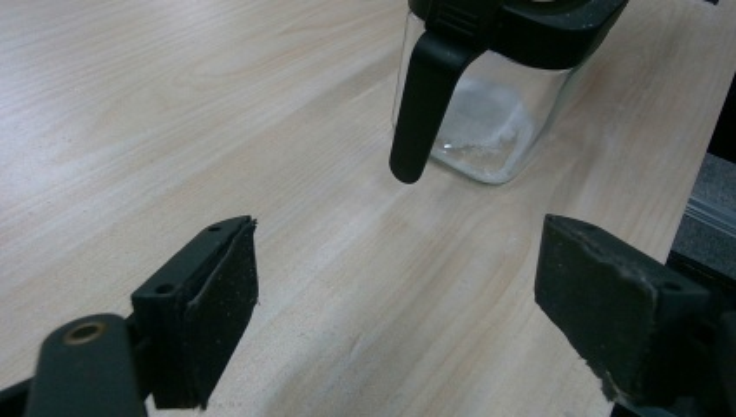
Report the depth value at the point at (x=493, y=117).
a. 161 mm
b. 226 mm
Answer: a. 161 mm
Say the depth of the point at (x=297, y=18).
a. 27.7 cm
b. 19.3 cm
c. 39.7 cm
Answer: a. 27.7 cm
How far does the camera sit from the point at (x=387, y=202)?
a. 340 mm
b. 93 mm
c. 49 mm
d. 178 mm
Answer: d. 178 mm
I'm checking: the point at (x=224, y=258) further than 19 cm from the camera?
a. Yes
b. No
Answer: b. No
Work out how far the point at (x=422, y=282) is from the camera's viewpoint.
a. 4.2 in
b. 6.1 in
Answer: b. 6.1 in
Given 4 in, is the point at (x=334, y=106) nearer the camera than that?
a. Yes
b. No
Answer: b. No
